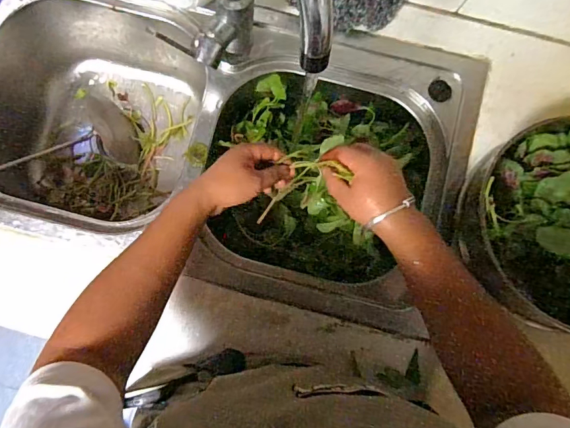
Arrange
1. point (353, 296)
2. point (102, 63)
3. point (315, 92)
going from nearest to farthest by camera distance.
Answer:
1. point (353, 296)
2. point (315, 92)
3. point (102, 63)

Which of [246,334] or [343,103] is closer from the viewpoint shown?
[246,334]

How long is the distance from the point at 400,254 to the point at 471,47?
14.15 inches

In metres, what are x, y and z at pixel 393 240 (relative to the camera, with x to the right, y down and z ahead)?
(0.106, 0.027, 0.445)

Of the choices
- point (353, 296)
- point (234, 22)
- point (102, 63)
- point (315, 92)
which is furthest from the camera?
point (102, 63)

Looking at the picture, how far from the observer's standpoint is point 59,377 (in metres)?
0.314

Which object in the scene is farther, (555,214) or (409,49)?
(409,49)

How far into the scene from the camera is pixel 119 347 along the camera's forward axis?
1.207 feet

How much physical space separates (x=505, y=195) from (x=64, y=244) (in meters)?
0.566

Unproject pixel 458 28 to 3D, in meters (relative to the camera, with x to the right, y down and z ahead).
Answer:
(0.237, -0.257, 0.625)

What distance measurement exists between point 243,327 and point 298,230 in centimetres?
16.5

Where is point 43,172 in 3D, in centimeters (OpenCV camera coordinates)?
(-42.2, -7.3, 70.1)

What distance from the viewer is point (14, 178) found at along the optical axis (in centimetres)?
66.4

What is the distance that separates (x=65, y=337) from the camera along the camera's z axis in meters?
0.355

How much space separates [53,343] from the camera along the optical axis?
0.354 metres

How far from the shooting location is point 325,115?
2.193 ft

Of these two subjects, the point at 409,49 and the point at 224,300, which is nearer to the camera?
the point at 224,300

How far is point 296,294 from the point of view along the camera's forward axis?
55.7 centimetres

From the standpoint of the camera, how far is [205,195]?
434 mm

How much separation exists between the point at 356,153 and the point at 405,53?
0.232 meters

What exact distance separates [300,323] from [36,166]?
0.519 metres

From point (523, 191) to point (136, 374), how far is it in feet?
1.722

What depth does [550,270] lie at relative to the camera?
0.507m
